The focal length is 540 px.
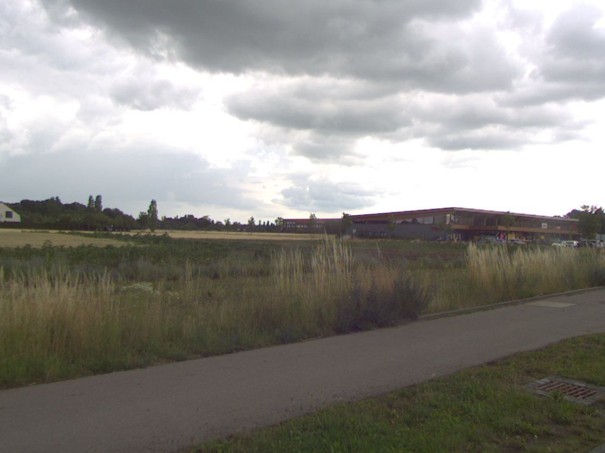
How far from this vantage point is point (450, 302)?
38.5 ft

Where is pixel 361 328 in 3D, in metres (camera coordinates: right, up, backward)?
(1.03, -1.71, -9.45)

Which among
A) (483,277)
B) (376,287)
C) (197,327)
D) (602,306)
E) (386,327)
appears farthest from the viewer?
(483,277)

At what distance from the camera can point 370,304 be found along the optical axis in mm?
9598

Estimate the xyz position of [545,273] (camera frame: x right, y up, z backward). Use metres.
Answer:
(6.68, -1.25, -15.02)

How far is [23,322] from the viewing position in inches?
251

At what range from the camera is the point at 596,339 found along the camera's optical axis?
26.3 feet

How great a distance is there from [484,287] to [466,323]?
12.5 feet

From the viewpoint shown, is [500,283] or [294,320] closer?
[294,320]

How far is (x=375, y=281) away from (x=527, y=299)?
17.1 ft

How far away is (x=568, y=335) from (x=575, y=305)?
13.9ft

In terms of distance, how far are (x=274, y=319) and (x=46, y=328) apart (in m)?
3.45

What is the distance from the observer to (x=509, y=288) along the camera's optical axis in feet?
43.7

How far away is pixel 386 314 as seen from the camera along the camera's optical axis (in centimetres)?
1013

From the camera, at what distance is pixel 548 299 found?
43.3 feet

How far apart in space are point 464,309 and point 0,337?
28.2ft

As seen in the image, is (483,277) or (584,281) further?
(584,281)

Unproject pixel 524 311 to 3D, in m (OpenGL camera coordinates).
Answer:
(4.58, -1.69, -11.24)

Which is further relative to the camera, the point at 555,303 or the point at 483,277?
the point at 483,277

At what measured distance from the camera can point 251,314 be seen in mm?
8765

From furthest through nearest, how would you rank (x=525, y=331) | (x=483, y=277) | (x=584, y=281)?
1. (x=584, y=281)
2. (x=483, y=277)
3. (x=525, y=331)

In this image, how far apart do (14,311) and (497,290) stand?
10873mm

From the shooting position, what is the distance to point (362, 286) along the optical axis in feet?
32.4
